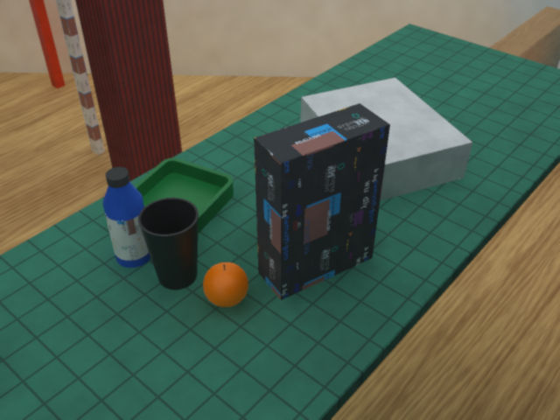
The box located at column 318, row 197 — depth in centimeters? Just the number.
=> 74.5
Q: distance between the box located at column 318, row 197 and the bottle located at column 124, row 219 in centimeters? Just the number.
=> 27.0
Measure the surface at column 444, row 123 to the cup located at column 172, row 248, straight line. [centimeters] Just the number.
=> 53.5
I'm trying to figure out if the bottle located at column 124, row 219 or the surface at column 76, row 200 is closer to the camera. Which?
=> bottle located at column 124, row 219
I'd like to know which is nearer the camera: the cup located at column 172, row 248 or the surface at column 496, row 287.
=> cup located at column 172, row 248
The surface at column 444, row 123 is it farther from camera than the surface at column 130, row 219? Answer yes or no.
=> Yes
